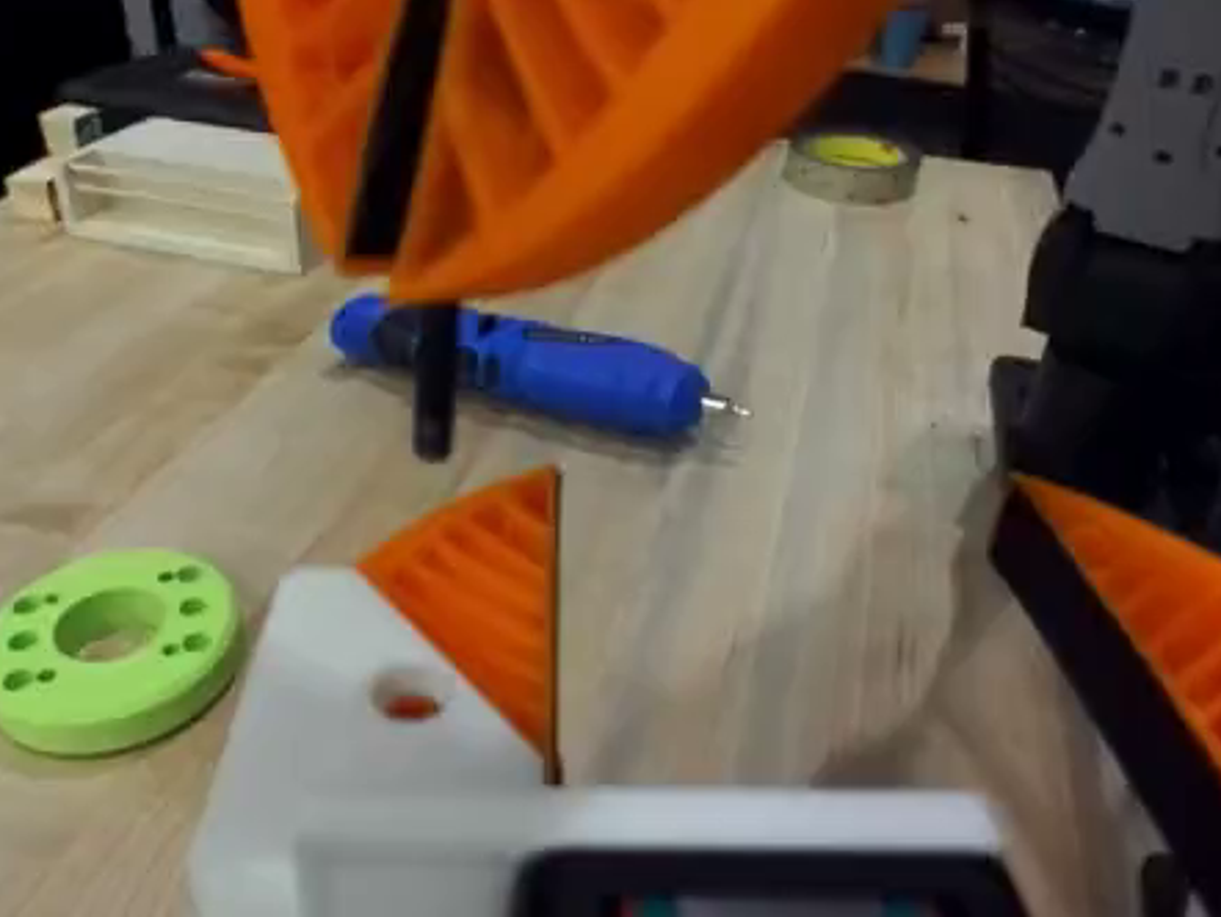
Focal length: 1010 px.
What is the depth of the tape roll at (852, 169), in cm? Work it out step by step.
Physical size ≈ 10.4 cm
Edge pixels: (785, 168), (918, 168)
Apparent size = 918 − 785 = 133 px
Depth = focal length × physical size ÷ apparent size = 1010 × 10.4 ÷ 133 = 79.0 cm
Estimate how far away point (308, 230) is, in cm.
65.1
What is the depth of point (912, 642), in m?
0.394
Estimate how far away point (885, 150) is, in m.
0.830
